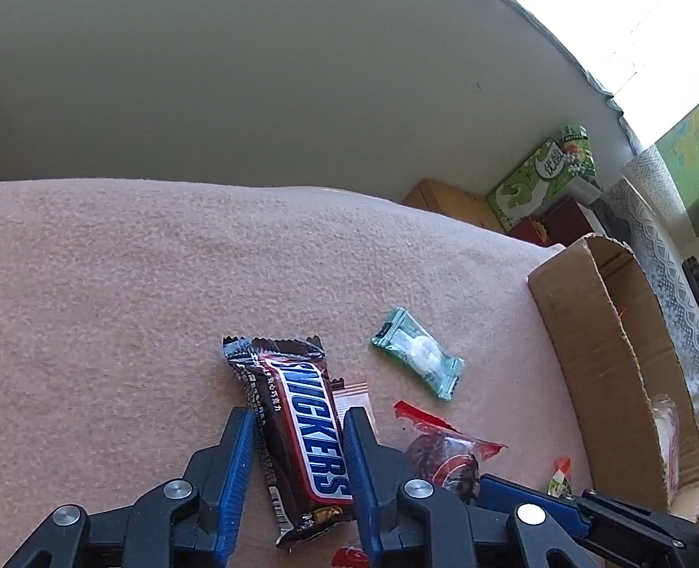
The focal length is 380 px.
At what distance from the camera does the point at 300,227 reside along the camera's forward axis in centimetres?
18.5

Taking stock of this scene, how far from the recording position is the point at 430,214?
251 millimetres

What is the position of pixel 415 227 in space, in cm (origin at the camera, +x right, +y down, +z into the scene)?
(4.1, -3.5, 22.8)

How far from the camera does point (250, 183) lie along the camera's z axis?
675mm

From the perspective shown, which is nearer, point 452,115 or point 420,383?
point 420,383

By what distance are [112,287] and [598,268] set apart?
396mm

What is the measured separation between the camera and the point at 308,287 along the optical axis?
169 millimetres

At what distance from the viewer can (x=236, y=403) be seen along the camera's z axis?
0.126 metres

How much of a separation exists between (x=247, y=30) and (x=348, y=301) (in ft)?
1.462

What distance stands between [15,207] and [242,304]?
116 millimetres

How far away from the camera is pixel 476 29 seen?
0.487 m

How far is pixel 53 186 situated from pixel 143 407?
0.113 meters

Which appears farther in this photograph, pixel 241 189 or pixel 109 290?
pixel 241 189

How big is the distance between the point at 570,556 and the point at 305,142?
2.180 feet

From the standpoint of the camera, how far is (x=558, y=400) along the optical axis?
22.3 cm

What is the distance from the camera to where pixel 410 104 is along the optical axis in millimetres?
610

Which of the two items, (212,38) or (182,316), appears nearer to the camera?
(182,316)

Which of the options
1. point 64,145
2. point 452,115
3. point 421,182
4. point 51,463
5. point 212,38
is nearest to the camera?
point 51,463

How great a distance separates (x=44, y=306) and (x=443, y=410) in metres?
0.178

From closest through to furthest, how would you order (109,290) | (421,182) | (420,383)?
(109,290) → (420,383) → (421,182)

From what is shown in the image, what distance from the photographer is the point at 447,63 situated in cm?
54.4

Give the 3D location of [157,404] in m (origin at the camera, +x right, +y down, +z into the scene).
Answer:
(-0.065, 0.040, 0.111)

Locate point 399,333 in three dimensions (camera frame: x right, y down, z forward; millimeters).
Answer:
(23, 23, 174)
